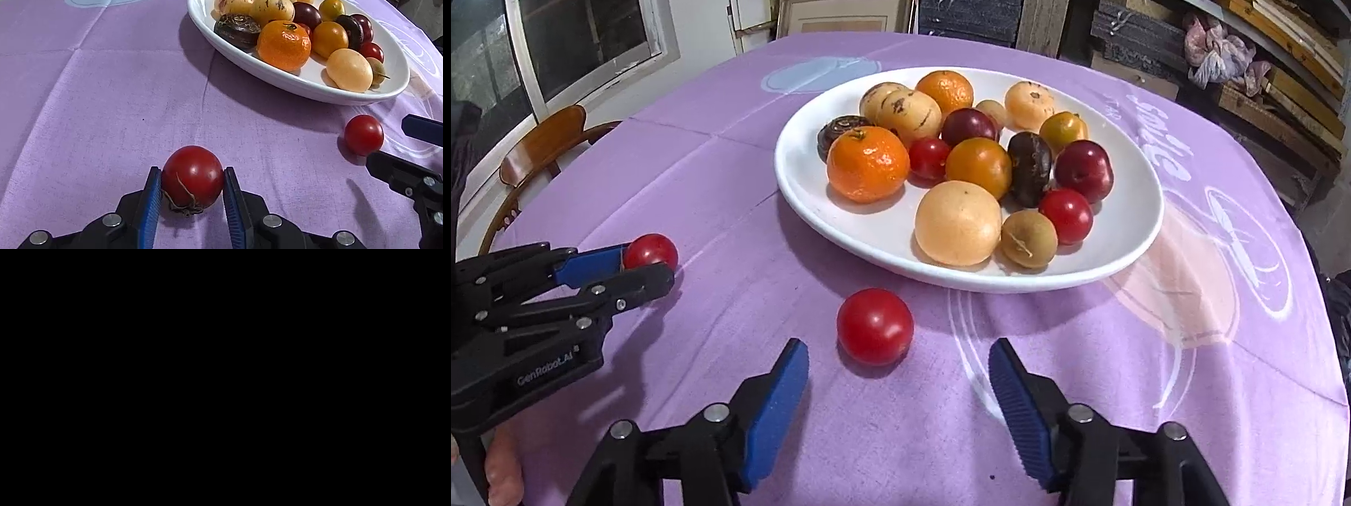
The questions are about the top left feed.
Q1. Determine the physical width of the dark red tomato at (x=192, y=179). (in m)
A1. ~0.030 metres

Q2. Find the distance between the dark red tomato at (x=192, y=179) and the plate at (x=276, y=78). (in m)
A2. ~0.094 metres

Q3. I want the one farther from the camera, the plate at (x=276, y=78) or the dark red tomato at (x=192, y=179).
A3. The plate

